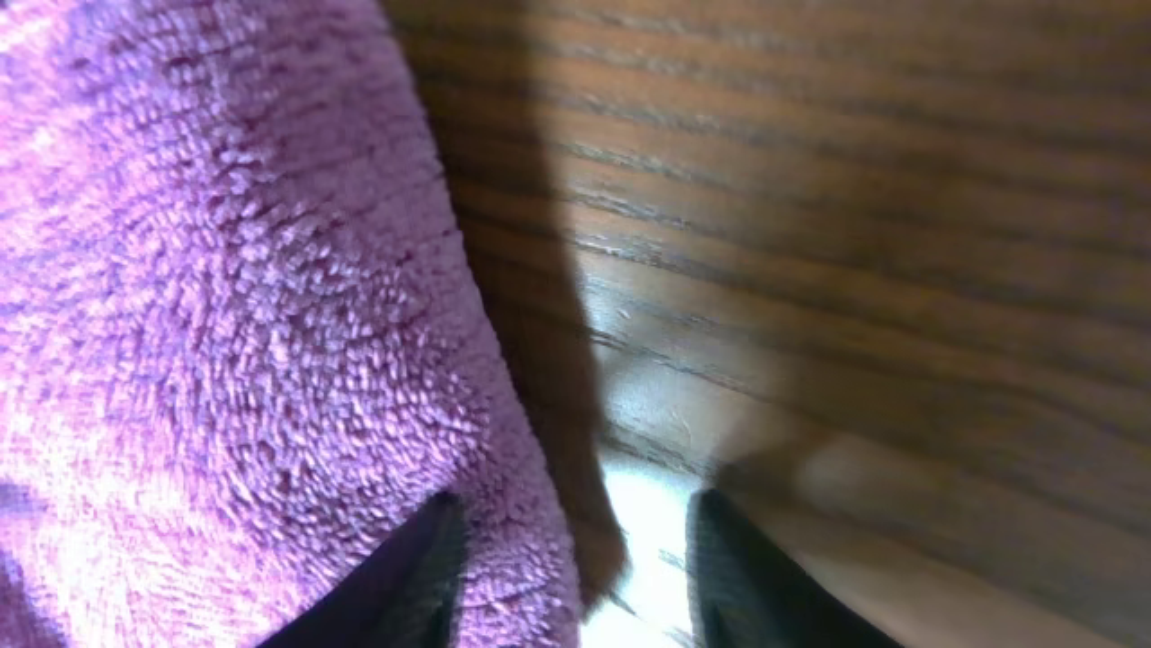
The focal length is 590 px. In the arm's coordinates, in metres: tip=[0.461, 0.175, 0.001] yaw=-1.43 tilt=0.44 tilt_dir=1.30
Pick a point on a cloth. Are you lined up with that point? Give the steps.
Cloth: pixel (258, 393)
Where the gripper would land: (578, 522)
Offset right in the image ≈ -0.041 m
Offset up in the image ≈ 0.026 m
Image right, in the arm's axes = (cos(yaw), sin(yaw)) = (cos(-1.43), sin(-1.43)) = (0.140, -0.990)
Image up, in the arm's axes = (-sin(yaw), cos(yaw)) = (0.990, 0.140)
Move = offset right × image right + offset up × image up = -0.041 × (0.140, -0.990) + 0.026 × (0.990, 0.140) = (0.020, 0.044) m
New position = tip + move = (0.461, 0.175) + (0.020, 0.044) = (0.481, 0.219) m
Length of the move = √(0.020² + 0.044²) = 0.048 m
Lined up (within 0.02 m)? 0.048 ≥ 0.02, so no
